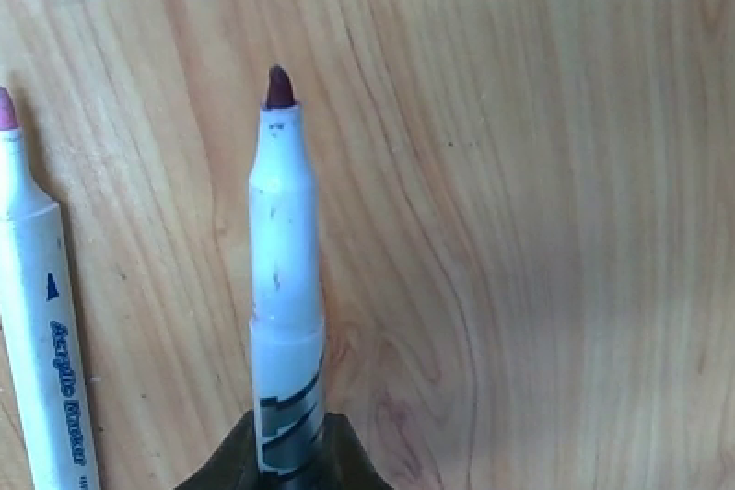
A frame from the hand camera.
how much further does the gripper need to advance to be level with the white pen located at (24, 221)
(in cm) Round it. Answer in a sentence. The approach depth from the fingertips to the white pen located at (24, 221) is about 1 centimeter.
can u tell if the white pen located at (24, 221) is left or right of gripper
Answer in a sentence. The side of the gripper that the white pen located at (24, 221) is on is the left.
